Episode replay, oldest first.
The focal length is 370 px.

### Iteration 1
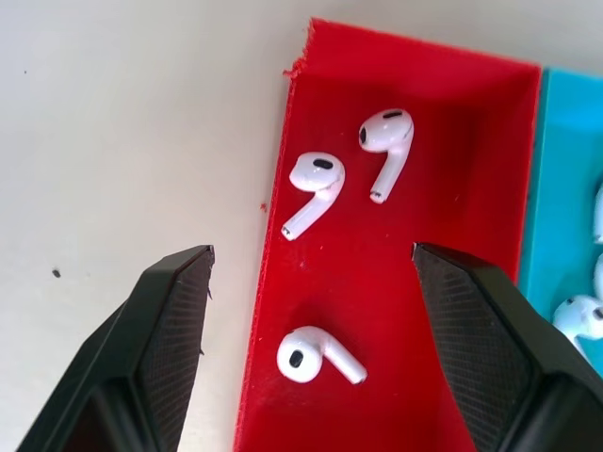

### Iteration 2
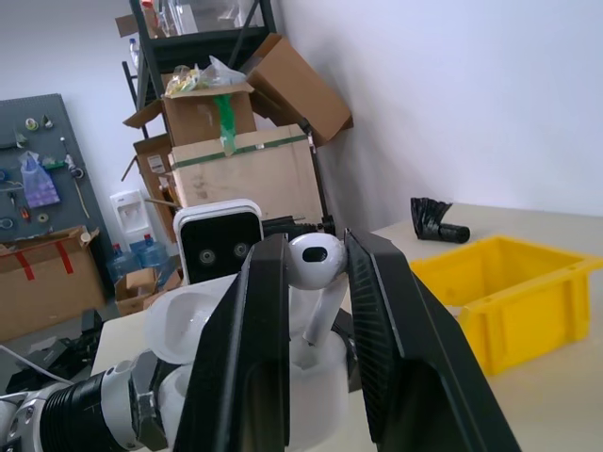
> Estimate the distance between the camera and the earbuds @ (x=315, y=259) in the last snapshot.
Relative to the camera, the earbuds @ (x=315, y=259) in the last snapshot sits at a depth of 3.8 inches.
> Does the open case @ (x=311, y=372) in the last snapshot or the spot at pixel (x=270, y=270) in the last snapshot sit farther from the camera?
Comparing the open case @ (x=311, y=372) in the last snapshot with the spot at pixel (x=270, y=270) in the last snapshot, the object at greater depth is the open case @ (x=311, y=372) in the last snapshot.
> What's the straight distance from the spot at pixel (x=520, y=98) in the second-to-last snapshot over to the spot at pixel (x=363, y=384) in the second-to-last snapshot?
Straight-line distance, the spot at pixel (x=520, y=98) in the second-to-last snapshot to the spot at pixel (x=363, y=384) in the second-to-last snapshot: 5.9 inches.
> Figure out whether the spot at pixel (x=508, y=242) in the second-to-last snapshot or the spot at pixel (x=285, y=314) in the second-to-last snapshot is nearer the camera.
Measured from the camera, the closer of the spot at pixel (x=285, y=314) in the second-to-last snapshot and the spot at pixel (x=508, y=242) in the second-to-last snapshot is the spot at pixel (x=508, y=242) in the second-to-last snapshot.
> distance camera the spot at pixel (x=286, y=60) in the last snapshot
The spot at pixel (x=286, y=60) in the last snapshot sits 43.4 inches from the camera.
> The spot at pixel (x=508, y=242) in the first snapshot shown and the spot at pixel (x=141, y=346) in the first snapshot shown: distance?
Measured point to point, the spot at pixel (x=508, y=242) in the first snapshot shown and the spot at pixel (x=141, y=346) in the first snapshot shown are 6.0 inches apart.
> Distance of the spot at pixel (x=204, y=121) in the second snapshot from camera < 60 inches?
Yep.
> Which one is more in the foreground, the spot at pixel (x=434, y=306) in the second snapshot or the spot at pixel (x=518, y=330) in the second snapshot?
Between the spot at pixel (x=518, y=330) in the second snapshot and the spot at pixel (x=434, y=306) in the second snapshot, the nearer to the camera turns out to be the spot at pixel (x=434, y=306) in the second snapshot.
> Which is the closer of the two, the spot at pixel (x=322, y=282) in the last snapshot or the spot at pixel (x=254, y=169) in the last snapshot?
Out of the spot at pixel (x=322, y=282) in the last snapshot and the spot at pixel (x=254, y=169) in the last snapshot, closest to the camera is the spot at pixel (x=322, y=282) in the last snapshot.
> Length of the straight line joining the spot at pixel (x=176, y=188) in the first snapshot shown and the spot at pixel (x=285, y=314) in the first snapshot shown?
The real-world distance between the spot at pixel (x=176, y=188) in the first snapshot shown and the spot at pixel (x=285, y=314) in the first snapshot shown is approximately 3.2 inches.
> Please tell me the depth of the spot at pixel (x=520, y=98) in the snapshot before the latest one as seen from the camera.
The spot at pixel (x=520, y=98) in the snapshot before the latest one lies at roughly 6.4 inches from the camera.
